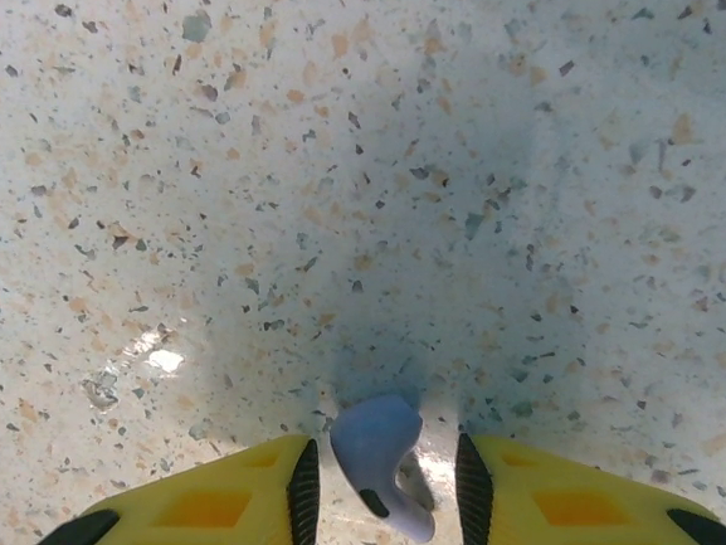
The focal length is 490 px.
Which is nearer to us in this shot, the point at (3, 525) or the loose earbud seen at (373, 447)? Reply in plain English.
=> The loose earbud seen at (373, 447) is closer to the camera.
Find the depth of the speckled table seen at (480, 157). In m, please. Reply in plain English.
=> Roughly 0.078m.
Judging from the image, how far is the loose earbud seen at (373, 447) from the speckled table seen at (480, 157) (m)? Reply in plain English.
=> It comes to 0.052m.
what is distance of the point at (524, 392) to the camera
In m, please. Reply in plain English.
=> Maybe 0.088m.
Depth of the point at (63, 512) from the viewer (m)? Reply in plain English.
=> Around 0.111m.
How far is the point at (524, 392) from the point at (529, 437) (m)? Reply in plain English.
=> Close to 0.010m.
How much is the distance from the point at (84, 45) to the point at (63, 512) (m)? Reply in plain English.
=> About 0.098m apart.
Work out how far the point at (3, 525) is from the point at (37, 145). In m, please. Reply in plain English.
=> ~0.088m
